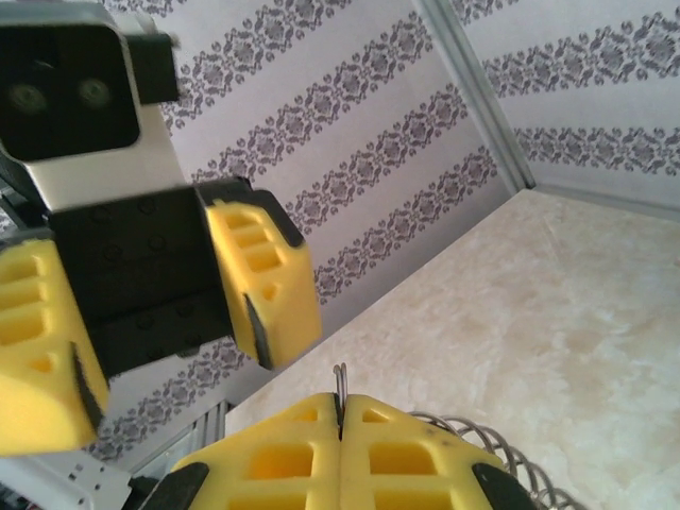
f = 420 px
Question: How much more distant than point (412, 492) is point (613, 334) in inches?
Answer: 15.1 inches

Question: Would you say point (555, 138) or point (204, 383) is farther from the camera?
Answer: point (204, 383)

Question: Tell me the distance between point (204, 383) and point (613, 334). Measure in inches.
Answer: 26.8 inches

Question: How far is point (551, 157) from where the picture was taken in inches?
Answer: 28.0 inches

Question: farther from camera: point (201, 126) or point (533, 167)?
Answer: point (533, 167)

